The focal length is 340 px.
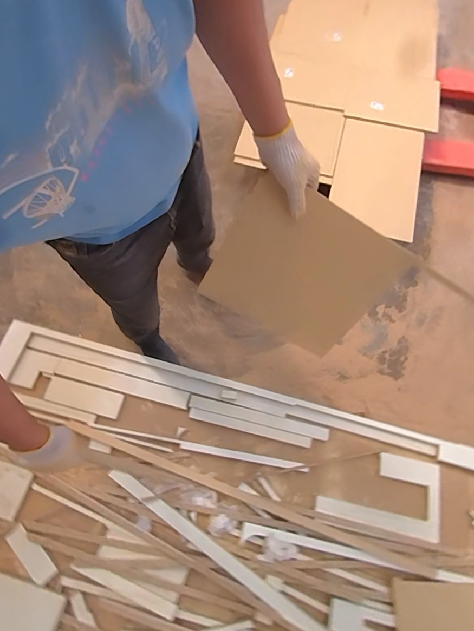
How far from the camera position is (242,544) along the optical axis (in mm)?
981

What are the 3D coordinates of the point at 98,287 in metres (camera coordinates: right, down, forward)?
(-0.299, -0.060, 0.732)

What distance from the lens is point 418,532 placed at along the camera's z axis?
100.1cm

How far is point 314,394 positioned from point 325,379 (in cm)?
7.4

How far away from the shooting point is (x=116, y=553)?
958mm

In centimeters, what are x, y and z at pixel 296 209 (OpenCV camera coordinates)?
(10.2, -18.1, 58.9)

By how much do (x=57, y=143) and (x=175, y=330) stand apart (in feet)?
3.789

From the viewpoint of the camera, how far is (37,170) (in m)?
0.246

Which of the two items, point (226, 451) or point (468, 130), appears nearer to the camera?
point (226, 451)

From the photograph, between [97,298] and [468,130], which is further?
[468,130]

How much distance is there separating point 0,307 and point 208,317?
0.848 metres

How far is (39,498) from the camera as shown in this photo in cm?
100.6

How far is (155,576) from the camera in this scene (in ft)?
3.084

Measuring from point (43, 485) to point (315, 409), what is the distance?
895 mm

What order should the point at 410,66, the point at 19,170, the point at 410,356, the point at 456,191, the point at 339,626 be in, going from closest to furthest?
the point at 19,170 < the point at 339,626 < the point at 410,356 < the point at 456,191 < the point at 410,66

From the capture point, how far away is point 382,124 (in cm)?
167.8

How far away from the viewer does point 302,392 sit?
1.309m

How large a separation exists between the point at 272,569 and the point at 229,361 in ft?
2.254

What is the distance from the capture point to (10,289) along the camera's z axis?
1416mm

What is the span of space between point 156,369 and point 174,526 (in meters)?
0.490

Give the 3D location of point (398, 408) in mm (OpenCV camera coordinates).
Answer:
(614, 356, 1278)

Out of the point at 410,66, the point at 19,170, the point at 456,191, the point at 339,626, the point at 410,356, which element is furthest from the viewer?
the point at 410,66

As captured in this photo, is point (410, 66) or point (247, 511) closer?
point (247, 511)
